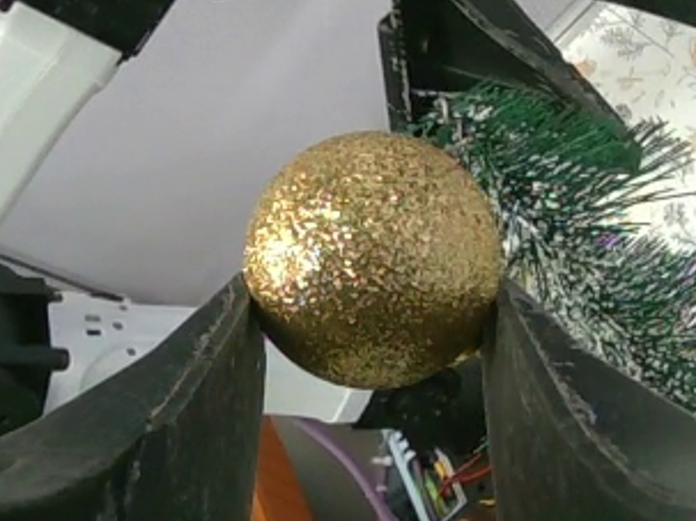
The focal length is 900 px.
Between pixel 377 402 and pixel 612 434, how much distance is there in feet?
1.646

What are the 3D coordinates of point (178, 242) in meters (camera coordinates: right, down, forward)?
(-0.168, -0.019, 0.901)

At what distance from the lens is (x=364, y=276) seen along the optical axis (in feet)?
0.387

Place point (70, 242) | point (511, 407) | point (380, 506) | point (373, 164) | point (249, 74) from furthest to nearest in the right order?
point (70, 242)
point (249, 74)
point (380, 506)
point (373, 164)
point (511, 407)

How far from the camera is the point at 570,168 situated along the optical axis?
0.955 feet

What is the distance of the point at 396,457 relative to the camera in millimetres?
732

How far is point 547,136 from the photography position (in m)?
0.296

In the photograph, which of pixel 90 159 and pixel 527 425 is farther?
pixel 90 159

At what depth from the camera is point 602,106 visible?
28.3cm

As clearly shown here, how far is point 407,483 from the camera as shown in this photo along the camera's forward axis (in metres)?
0.716

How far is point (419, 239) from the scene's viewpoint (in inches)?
4.70

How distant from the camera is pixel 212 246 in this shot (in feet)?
3.018

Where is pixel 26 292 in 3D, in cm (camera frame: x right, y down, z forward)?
(-17.2, 1.7, 48.9)

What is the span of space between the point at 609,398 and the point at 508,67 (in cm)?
21.6

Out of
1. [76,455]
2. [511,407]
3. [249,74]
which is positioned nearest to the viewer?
[76,455]

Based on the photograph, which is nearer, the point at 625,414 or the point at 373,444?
the point at 625,414

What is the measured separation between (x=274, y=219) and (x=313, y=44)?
2.267 feet

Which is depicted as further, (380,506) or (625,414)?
(380,506)

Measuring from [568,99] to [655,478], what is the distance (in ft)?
0.762

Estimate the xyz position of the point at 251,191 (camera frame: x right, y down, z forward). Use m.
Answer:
(-0.094, -0.068, 0.883)

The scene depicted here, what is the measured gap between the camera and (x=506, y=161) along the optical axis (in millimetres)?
301

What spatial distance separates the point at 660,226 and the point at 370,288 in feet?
1.829

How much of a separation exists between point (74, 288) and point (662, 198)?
56.8 centimetres
